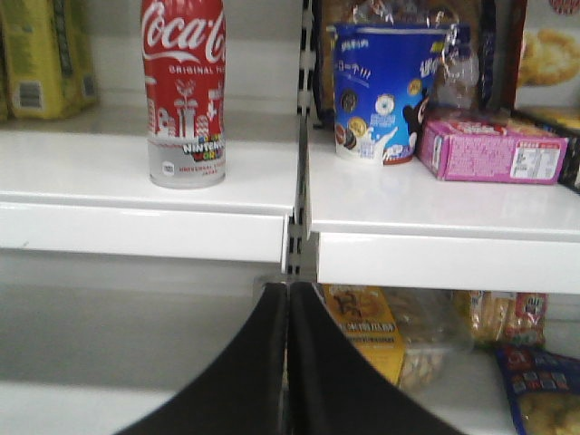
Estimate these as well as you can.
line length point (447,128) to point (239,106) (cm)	32.1
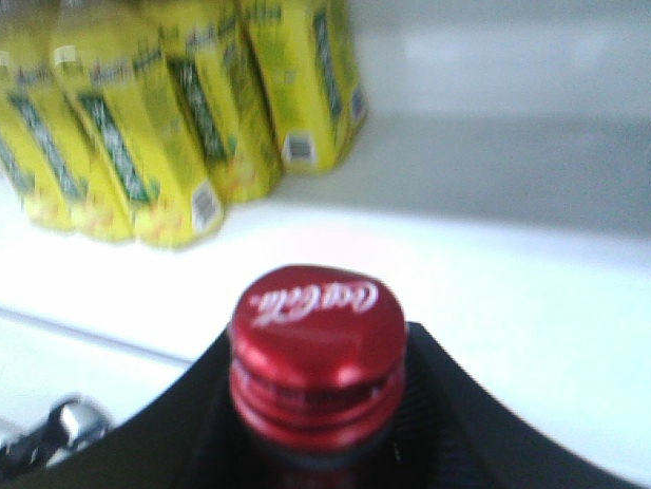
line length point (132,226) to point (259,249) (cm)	10.2
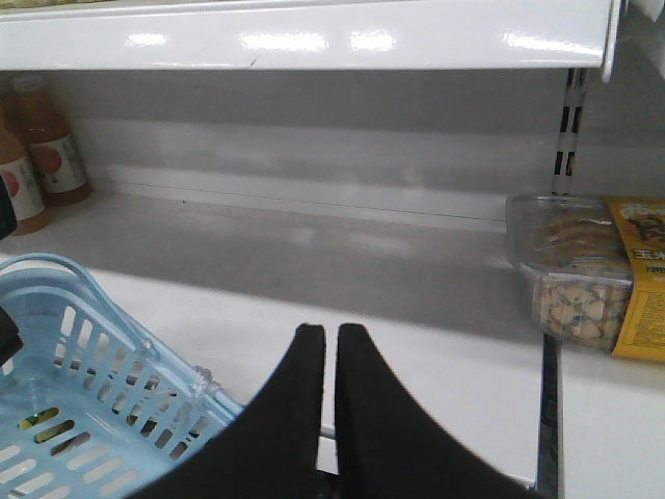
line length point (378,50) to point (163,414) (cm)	31.5
